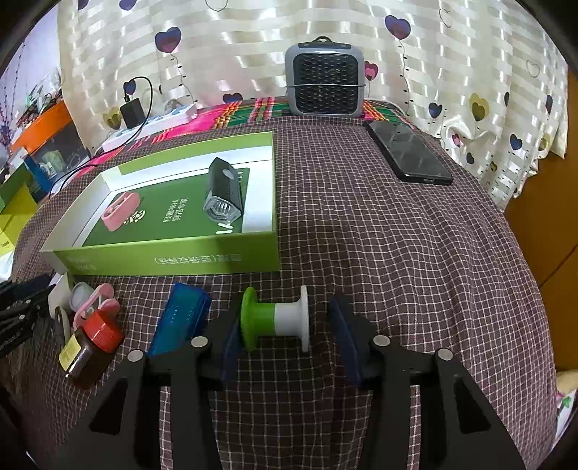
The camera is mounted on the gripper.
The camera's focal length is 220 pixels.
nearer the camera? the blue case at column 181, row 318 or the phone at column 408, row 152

The blue case

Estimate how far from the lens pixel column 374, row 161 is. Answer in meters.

0.220 meters

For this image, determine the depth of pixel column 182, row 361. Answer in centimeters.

6.4 centimeters

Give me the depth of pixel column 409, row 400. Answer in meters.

0.045 meters

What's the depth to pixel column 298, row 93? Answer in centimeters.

27.2 centimeters

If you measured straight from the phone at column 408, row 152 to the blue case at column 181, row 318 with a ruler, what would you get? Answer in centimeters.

27.9 centimeters

